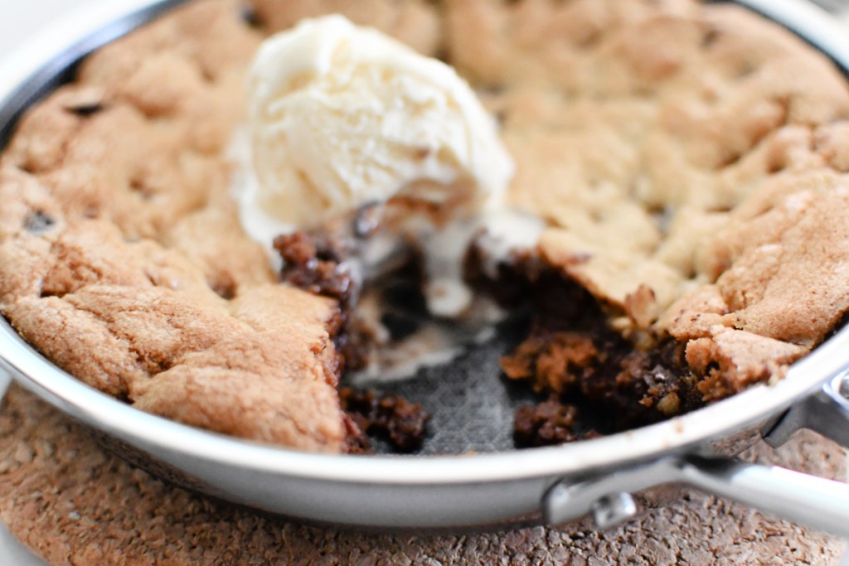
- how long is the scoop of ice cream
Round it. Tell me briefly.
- Somewhere around 0.06 meters.
